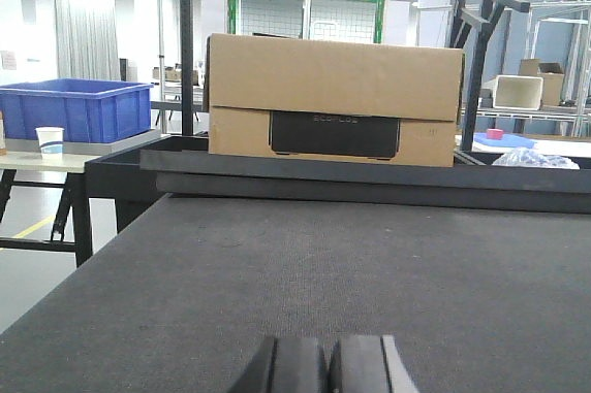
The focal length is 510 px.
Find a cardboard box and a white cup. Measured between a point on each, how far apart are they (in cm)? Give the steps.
Cardboard box: at (294, 98), depth ≈ 91.6 cm
White cup: at (52, 144), depth ≈ 137.2 cm
Offset in the image plane ≈ 66.7 cm
Depth offset = 137.2 - 91.6 = 45.6 cm
Total distance = √(offset in the image plane² + depth offset²) = √(66.7² + 45.6²) = 80.8 cm
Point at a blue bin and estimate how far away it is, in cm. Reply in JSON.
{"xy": [95, 110], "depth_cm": 143.7}
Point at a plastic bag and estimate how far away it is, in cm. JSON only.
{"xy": [522, 157], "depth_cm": 168.5}
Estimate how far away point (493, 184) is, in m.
0.936
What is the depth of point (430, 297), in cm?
55.9
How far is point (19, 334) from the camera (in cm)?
44.9
